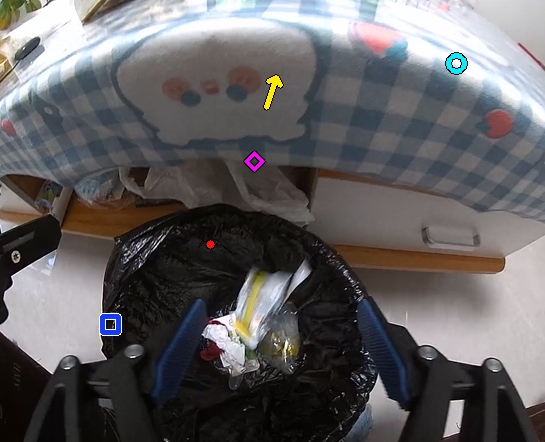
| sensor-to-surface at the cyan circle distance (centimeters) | 7.5 |
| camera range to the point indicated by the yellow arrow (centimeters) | 9.9 |
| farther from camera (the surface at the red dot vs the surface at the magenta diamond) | surface at the red dot |
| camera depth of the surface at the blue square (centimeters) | 21.3 |
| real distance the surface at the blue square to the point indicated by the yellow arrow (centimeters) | 27.3 |
